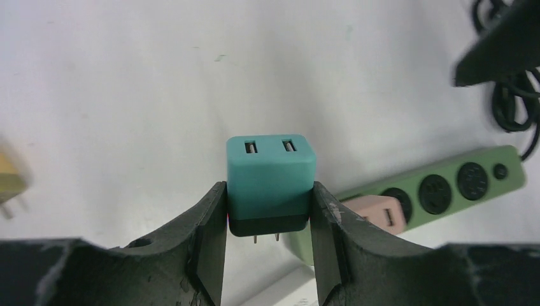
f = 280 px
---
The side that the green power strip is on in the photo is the right.
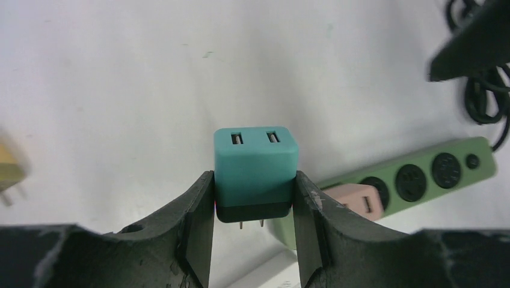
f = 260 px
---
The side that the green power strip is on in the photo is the right.
